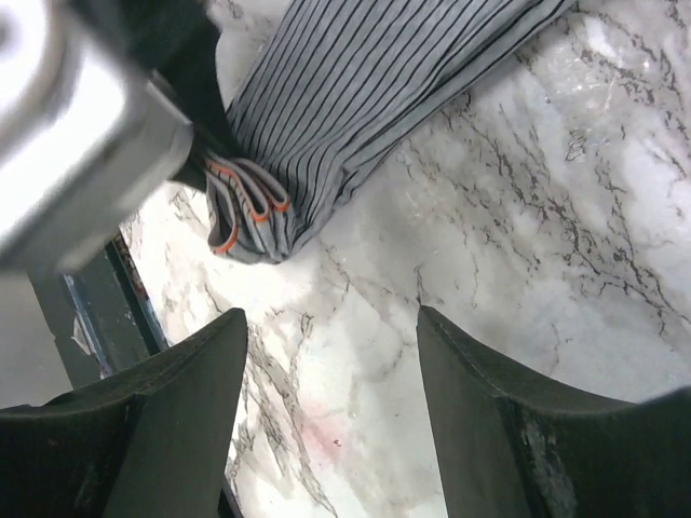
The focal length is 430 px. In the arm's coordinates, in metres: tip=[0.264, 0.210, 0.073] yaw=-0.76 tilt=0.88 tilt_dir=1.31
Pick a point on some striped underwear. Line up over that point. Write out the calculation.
Striped underwear: pixel (351, 72)
Going straight down, the gripper lands at: (399, 288)
Offset right in the image ≈ -0.012 m
Offset up in the image ≈ 0.094 m
Image right, in the arm's axes = (cos(yaw), sin(yaw)) = (cos(-0.76), sin(-0.76)) = (0.725, -0.689)
Image up, in the arm's axes = (-sin(yaw), cos(yaw)) = (0.689, 0.725)
Move = offset right × image right + offset up × image up = -0.012 × (0.725, -0.689) + 0.094 × (0.689, 0.725) = (0.056, 0.076) m
Target = tip + move = (0.264, 0.210) + (0.056, 0.076) = (0.320, 0.286) m
Length of the move = √(0.056² + 0.076²) = 0.094 m
Lined up before the move (within 0.02 m)? 0.094 ≥ 0.02, so no
